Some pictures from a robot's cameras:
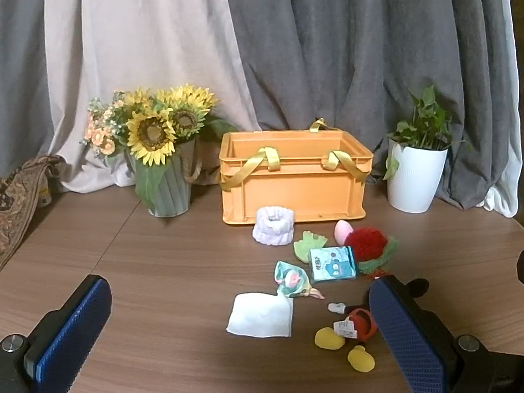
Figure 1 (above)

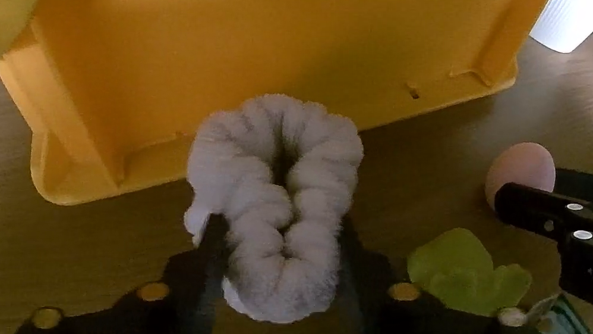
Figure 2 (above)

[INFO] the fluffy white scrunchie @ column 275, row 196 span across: 4.7 centimetres.
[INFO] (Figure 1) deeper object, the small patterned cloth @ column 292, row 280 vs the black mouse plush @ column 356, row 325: The small patterned cloth.
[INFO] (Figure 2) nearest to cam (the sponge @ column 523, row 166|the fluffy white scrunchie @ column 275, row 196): The fluffy white scrunchie.
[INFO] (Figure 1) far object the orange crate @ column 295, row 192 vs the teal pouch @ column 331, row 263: The orange crate.
